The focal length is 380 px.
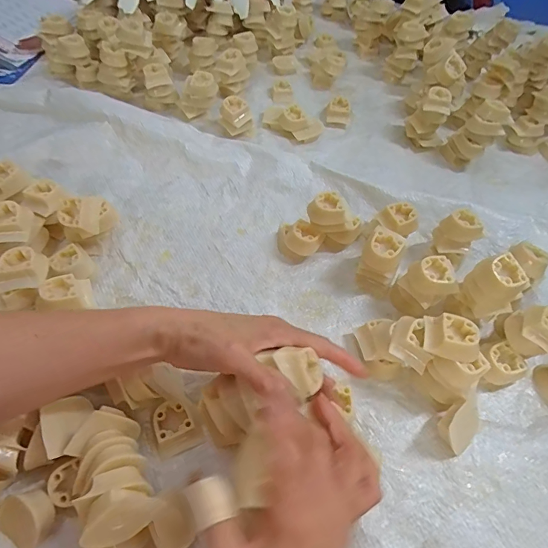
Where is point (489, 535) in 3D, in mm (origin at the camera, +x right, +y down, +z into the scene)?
(170, 206, 302)

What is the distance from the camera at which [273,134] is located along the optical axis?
0.57 m

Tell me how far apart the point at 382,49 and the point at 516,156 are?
0.34 m

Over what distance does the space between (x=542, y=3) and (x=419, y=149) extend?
3.505 feet

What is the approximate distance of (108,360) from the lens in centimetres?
26.1

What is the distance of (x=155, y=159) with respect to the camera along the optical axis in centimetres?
49.1

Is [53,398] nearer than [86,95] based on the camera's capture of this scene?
Yes

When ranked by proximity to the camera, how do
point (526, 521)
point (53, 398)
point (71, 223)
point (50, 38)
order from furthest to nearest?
point (50, 38), point (71, 223), point (526, 521), point (53, 398)

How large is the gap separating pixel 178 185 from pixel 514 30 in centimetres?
61.0

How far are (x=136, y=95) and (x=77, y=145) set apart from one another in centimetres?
15.2

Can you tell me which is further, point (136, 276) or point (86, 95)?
point (86, 95)

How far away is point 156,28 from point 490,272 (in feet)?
1.95

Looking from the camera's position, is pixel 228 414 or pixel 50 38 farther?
pixel 50 38

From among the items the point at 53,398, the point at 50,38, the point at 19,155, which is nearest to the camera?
the point at 53,398

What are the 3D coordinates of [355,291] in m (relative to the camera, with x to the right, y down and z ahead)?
(0.090, 0.020, 0.424)

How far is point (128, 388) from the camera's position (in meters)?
0.31

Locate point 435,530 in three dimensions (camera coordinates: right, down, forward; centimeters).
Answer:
(12.7, 20.2, 30.2)

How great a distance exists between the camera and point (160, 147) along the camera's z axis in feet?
1.61

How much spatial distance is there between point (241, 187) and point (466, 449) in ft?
1.22

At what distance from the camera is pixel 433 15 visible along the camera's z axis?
673 mm

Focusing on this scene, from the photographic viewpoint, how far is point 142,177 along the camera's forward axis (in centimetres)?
48.9

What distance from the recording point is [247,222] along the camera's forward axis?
46.5 centimetres

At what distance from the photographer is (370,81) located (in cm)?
67.6
